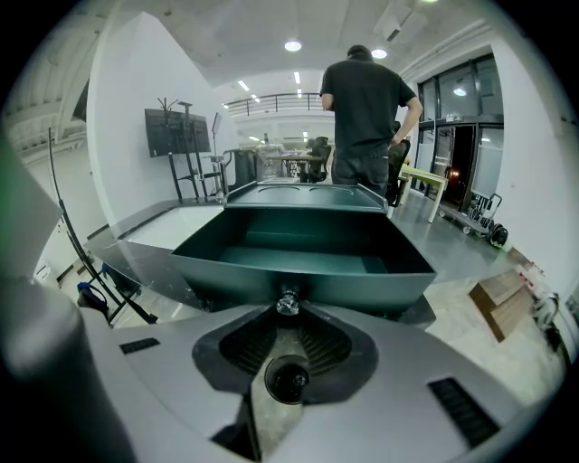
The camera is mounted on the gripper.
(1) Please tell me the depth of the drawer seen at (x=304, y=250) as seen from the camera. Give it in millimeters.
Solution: The camera is 207 mm from the drawer seen at (x=304, y=250).
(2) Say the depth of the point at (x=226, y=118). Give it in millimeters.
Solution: It's about 2531 mm away.
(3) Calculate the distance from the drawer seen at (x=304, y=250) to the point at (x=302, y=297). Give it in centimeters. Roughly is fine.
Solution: 10 cm
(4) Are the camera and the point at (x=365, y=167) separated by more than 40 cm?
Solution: Yep.
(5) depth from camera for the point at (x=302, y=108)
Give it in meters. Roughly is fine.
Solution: 3.85 m from the camera.
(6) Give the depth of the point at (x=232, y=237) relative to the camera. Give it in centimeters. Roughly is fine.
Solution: The camera is 22 cm from the point at (x=232, y=237).
